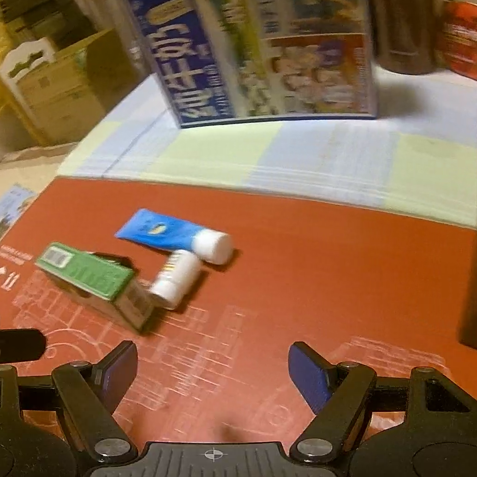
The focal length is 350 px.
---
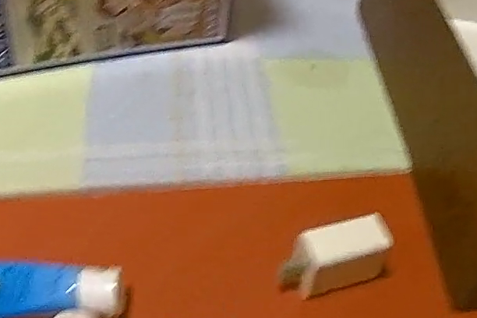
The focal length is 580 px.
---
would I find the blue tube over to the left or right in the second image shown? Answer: left
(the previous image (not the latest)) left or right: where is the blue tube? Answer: left
